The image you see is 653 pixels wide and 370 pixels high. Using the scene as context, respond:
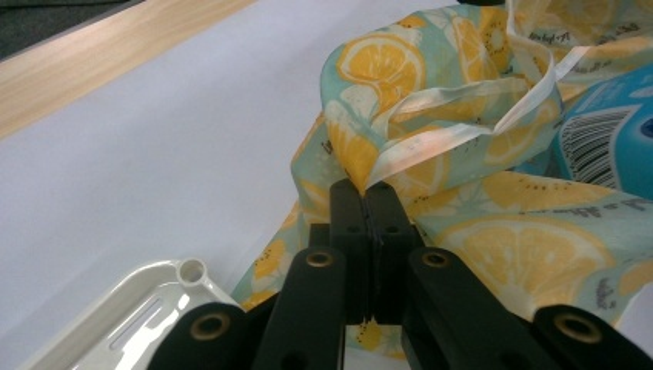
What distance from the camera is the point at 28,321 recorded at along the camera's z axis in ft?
0.621

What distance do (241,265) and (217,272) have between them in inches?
0.61

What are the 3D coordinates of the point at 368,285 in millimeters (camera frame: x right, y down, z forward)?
(10, 25, 82)

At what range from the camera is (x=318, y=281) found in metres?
0.065

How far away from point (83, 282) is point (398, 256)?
21.1 centimetres

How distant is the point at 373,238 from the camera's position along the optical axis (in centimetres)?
8.2

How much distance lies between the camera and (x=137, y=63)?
27.5 cm

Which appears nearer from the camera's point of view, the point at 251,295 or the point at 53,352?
the point at 53,352

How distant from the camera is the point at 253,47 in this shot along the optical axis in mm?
303

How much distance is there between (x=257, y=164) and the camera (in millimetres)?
261

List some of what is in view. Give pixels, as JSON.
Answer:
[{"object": "bag", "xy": [493, 255]}, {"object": "blue packet", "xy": [609, 122]}]

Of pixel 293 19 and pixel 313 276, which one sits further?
pixel 293 19

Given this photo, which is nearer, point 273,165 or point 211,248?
point 211,248

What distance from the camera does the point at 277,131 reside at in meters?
0.277

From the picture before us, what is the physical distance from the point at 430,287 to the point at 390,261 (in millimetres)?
16

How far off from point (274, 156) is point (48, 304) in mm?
170

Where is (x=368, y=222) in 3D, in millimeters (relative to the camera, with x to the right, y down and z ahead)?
(11, 10, 87)

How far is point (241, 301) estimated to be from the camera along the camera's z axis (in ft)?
0.684
